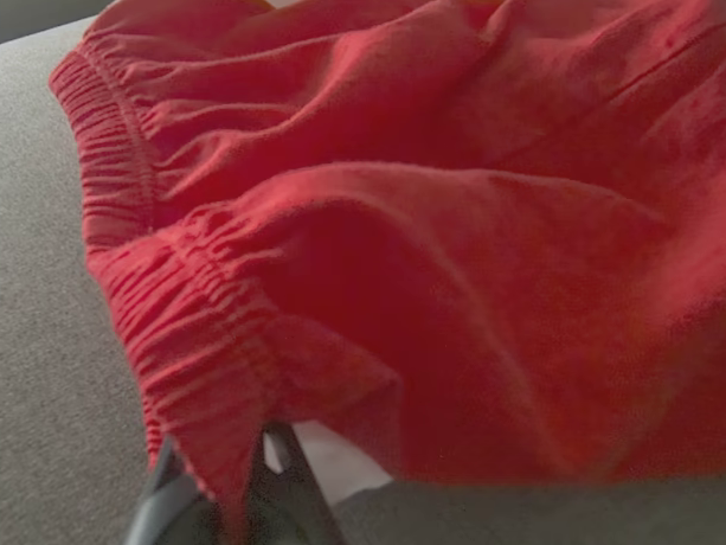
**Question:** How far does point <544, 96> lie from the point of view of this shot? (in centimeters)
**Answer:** 19.4

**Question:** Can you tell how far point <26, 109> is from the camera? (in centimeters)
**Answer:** 24.2

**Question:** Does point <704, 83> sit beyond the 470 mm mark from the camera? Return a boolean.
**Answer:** False

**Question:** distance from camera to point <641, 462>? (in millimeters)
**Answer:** 156

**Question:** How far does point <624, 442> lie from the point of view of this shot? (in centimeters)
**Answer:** 14.8

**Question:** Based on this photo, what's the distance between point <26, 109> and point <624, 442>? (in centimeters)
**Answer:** 25.6

